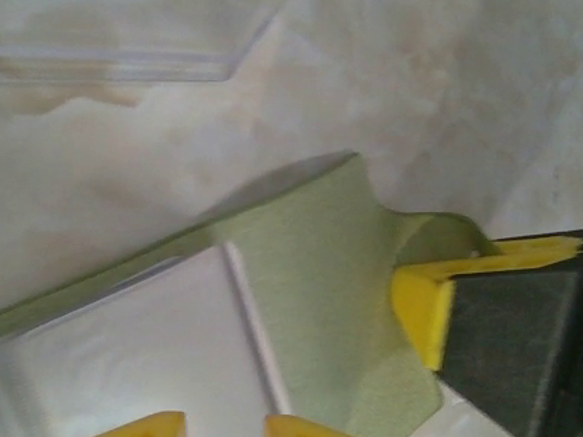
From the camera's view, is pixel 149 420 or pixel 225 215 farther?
pixel 225 215

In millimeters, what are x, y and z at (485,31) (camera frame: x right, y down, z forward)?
(90, -88, 276)

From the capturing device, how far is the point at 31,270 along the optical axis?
12.9 centimetres

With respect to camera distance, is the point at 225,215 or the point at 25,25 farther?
the point at 225,215

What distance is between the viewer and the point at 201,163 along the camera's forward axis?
16.5 cm

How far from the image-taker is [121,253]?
14.6 centimetres

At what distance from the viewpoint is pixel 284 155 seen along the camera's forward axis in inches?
7.36

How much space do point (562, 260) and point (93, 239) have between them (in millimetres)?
135

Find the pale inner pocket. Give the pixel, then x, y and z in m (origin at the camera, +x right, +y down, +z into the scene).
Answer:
(138, 354), at (-0.042, 0.038, 0.147)

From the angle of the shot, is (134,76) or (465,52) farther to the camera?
(465,52)

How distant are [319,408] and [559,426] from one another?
0.236 feet

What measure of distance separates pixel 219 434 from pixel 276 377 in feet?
0.083

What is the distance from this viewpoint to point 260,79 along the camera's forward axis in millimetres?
182

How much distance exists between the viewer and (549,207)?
0.310 m

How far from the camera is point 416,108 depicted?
237mm

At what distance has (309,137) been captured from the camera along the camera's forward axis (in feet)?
0.640

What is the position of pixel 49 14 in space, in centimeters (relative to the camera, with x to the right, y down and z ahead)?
(-6.1, -5.2, 13.5)
